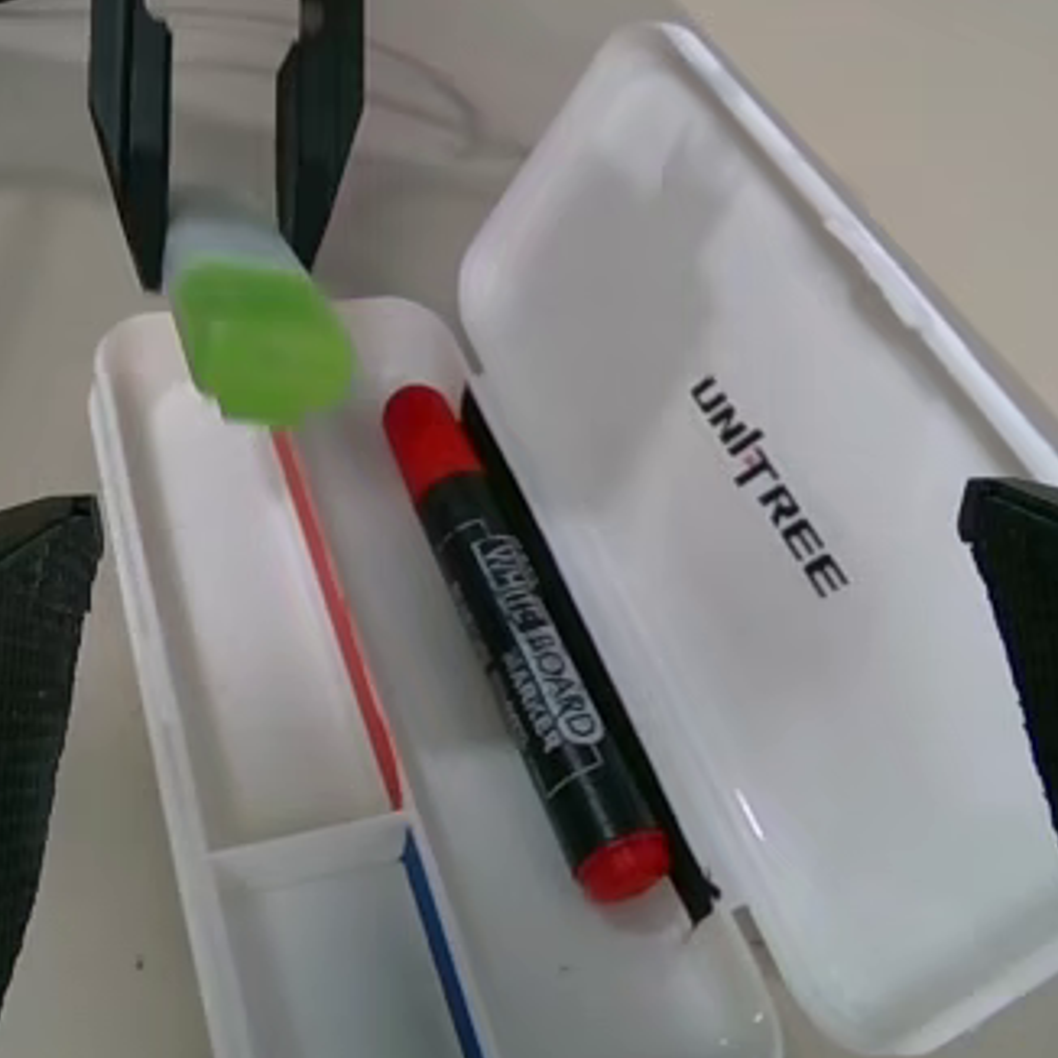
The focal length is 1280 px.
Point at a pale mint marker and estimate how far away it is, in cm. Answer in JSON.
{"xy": [264, 335], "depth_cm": 22.2}
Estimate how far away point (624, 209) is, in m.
0.280
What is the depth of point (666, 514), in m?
0.262
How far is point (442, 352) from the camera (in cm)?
32.8
